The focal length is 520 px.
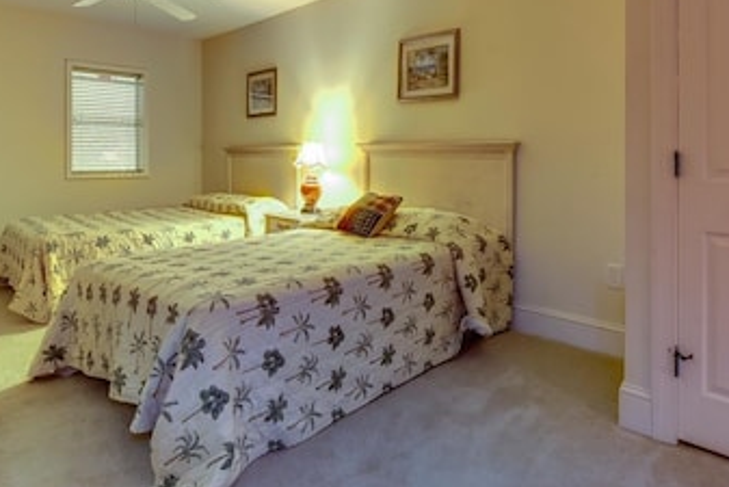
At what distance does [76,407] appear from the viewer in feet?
8.42

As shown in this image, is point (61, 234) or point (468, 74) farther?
point (61, 234)

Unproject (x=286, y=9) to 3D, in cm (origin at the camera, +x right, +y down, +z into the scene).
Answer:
(-71, -224, 475)

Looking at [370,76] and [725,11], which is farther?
[370,76]

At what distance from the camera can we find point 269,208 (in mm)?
4785

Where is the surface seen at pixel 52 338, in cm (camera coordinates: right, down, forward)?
(-145, 41, 283)

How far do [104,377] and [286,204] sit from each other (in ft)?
8.37

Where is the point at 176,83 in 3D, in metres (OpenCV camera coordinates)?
(-2.05, -1.84, 5.92)

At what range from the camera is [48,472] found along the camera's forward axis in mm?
2095

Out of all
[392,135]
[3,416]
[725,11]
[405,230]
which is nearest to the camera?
[725,11]

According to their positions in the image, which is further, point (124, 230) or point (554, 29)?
point (124, 230)

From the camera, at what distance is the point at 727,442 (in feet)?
5.98

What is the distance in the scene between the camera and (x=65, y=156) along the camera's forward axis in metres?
5.38

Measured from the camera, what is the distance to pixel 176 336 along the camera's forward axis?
201 cm

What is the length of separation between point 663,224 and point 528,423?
3.17ft

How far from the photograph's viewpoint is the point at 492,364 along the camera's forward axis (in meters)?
2.78

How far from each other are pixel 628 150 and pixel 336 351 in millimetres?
1462

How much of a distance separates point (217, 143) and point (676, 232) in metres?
5.12

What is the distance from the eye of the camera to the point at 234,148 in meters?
5.60

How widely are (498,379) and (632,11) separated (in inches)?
70.1

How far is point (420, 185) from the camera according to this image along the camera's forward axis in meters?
3.68

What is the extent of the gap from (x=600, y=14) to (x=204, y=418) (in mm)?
2665

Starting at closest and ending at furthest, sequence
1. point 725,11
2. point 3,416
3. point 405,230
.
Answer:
point 725,11 → point 3,416 → point 405,230
